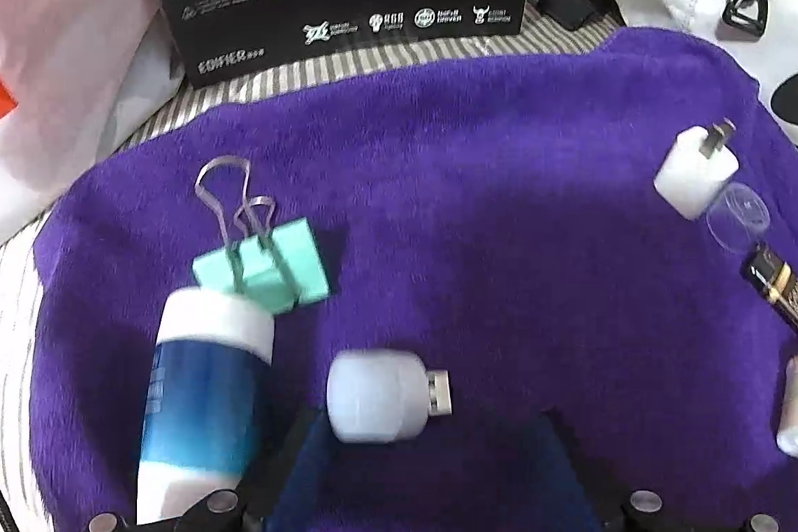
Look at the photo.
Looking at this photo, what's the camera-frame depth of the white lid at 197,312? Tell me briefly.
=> 4.0 in, roughly.
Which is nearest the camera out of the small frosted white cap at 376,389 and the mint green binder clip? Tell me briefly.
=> The small frosted white cap is nearer.
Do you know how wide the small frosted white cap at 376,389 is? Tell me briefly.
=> Just about 1.1 in.
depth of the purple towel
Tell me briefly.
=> Roughly 6.1 in.
